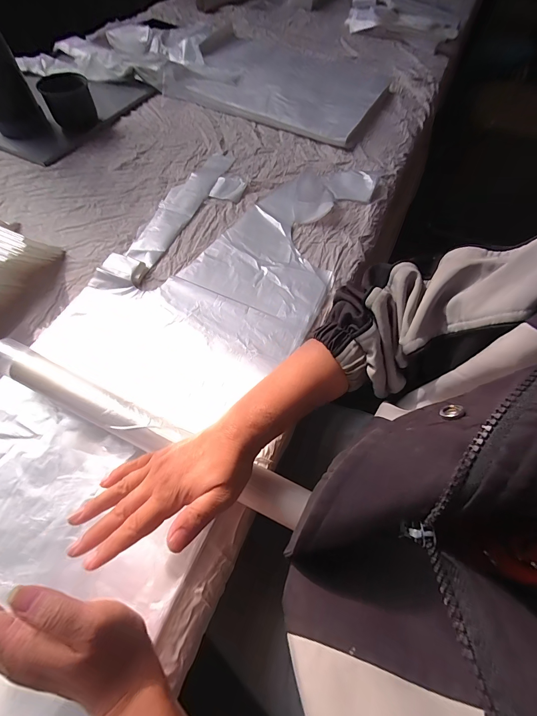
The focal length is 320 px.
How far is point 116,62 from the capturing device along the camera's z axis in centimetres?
75.8

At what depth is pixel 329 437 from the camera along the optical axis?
0.468m

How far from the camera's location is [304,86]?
2.353 ft

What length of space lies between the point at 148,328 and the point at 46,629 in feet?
1.033

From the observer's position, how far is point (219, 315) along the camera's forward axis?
0.441 m

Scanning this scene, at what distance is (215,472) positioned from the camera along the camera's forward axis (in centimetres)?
25.2

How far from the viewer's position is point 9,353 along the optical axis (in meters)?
0.359

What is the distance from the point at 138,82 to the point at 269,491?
3.073 ft

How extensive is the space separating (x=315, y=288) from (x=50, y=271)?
39.9 cm

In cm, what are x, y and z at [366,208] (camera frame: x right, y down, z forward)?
(17.5, -26.8, 56.7)

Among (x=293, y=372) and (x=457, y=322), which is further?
(x=293, y=372)

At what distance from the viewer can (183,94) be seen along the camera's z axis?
71.9 cm

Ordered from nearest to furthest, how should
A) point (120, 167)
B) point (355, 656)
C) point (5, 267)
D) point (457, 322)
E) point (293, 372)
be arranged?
point (355, 656)
point (457, 322)
point (293, 372)
point (5, 267)
point (120, 167)

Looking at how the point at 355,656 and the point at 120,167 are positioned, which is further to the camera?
the point at 120,167

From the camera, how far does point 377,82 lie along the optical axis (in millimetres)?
779

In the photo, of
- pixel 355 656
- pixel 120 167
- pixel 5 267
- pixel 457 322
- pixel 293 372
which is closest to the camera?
pixel 355 656

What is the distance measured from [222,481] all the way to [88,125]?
0.782 metres

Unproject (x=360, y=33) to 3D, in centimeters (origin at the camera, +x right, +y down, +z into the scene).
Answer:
(27.6, -97.0, 94.7)

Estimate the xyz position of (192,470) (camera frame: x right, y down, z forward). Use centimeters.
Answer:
(-6.1, 9.1, 25.6)

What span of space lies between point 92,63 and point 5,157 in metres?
0.357

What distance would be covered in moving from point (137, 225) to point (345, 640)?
0.578 m

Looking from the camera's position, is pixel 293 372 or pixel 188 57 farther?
pixel 188 57

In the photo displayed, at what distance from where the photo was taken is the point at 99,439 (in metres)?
0.349
